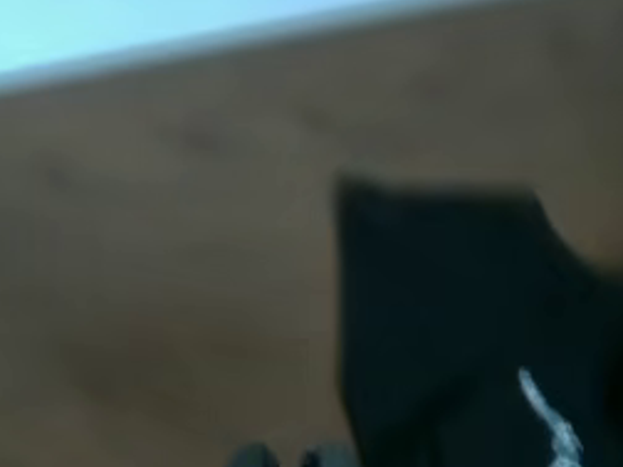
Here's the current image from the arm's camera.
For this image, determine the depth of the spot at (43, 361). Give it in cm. 50.2cm
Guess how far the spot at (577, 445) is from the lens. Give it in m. 0.492m
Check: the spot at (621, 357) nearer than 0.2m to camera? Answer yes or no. No
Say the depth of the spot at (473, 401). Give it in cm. 50.5cm
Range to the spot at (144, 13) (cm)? 63.0cm
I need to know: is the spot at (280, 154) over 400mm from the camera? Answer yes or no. Yes
